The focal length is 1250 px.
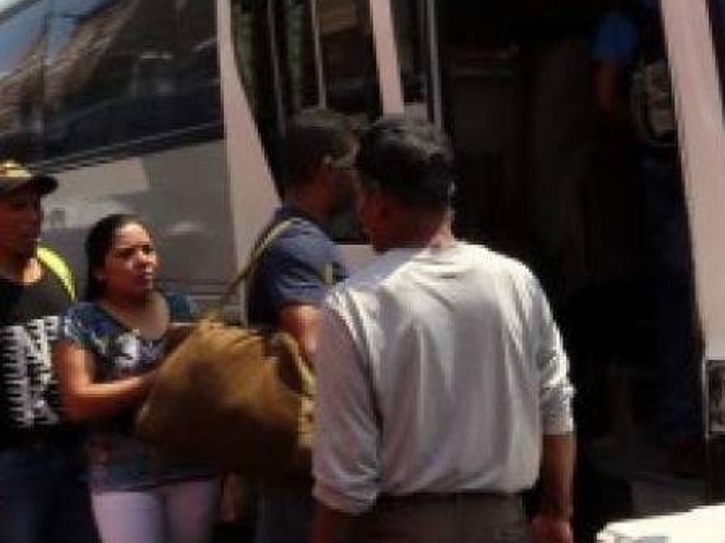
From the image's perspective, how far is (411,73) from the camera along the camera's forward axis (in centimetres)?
445

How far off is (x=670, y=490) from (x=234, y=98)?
9.24 feet

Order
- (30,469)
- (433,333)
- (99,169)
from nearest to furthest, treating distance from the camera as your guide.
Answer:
(433,333) < (30,469) < (99,169)

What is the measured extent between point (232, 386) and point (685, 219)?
1.70 meters

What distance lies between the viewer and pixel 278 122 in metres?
5.50

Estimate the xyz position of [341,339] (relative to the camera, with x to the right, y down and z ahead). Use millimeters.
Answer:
(-45, 141, 2576)

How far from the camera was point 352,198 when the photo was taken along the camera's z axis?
4.07 m

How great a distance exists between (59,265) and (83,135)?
3319 mm

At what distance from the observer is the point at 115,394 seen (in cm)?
359

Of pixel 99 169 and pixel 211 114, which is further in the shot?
pixel 99 169

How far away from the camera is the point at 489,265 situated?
2700mm

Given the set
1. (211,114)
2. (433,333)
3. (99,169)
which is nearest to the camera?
(433,333)

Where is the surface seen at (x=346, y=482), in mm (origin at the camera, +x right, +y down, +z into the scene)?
(-35, 436, 2568)

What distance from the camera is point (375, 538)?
8.76ft

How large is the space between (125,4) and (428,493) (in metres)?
4.98

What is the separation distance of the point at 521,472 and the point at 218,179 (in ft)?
11.4

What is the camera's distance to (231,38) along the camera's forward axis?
225 inches

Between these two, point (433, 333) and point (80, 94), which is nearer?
point (433, 333)

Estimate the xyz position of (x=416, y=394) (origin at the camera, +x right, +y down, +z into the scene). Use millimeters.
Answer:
(109, 256, 2586)

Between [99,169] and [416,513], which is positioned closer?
[416,513]

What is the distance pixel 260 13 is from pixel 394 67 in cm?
125

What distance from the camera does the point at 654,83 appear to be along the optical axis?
395cm

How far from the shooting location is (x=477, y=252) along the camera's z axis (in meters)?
2.71
